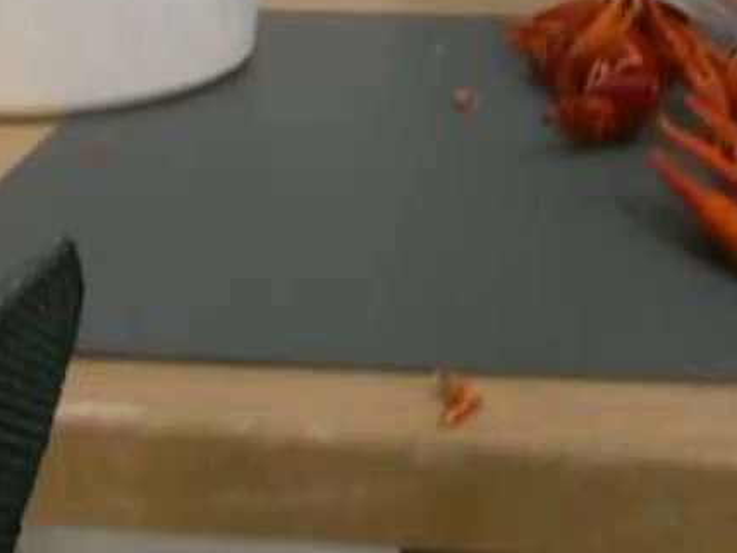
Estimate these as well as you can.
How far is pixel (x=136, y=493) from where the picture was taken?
18.4 cm.
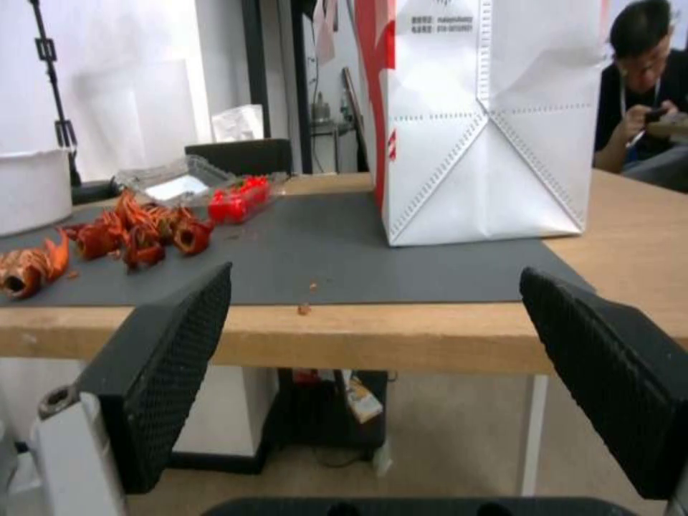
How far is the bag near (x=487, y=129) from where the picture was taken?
32.4 cm.
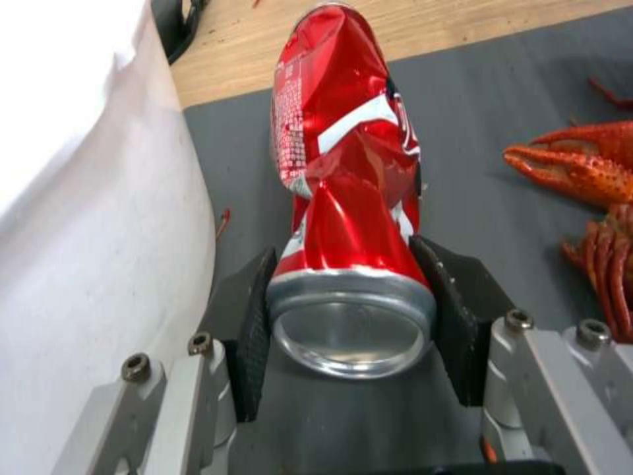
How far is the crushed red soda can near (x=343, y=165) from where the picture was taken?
11.3 cm.
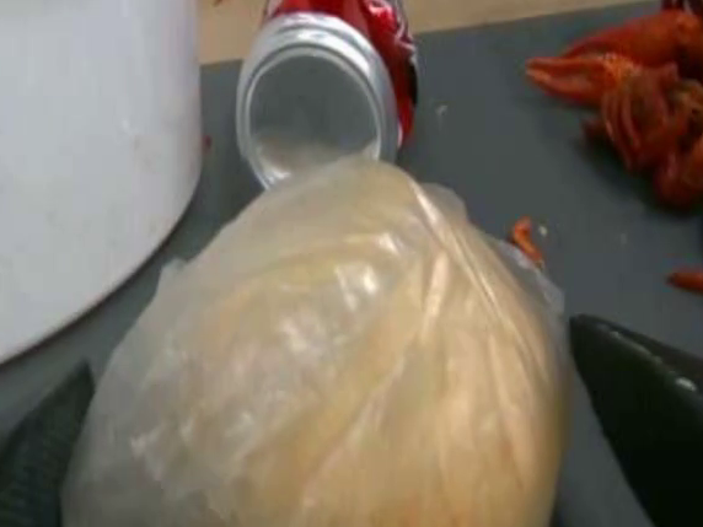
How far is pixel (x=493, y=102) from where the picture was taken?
29.3 cm.
